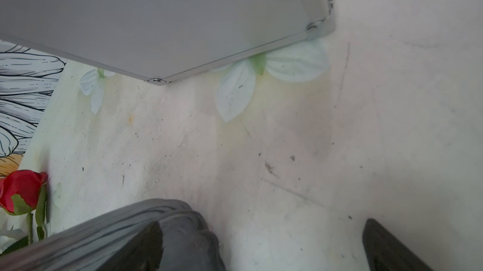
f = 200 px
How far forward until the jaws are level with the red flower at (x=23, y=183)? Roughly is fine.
16cm
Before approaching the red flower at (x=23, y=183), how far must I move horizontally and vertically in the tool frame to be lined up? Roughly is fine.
36cm left, 14cm down
